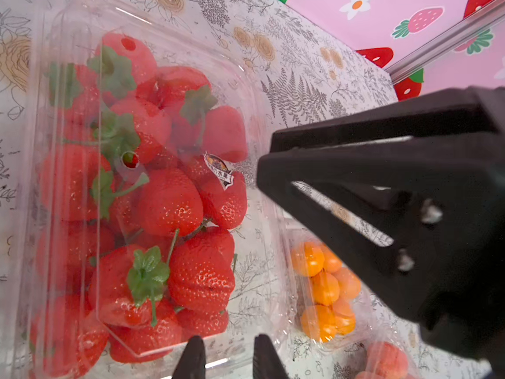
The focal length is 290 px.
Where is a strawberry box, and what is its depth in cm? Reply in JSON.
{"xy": [151, 262], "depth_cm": 15.2}
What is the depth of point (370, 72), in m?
0.638
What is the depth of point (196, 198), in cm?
17.3
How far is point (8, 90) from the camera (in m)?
0.192
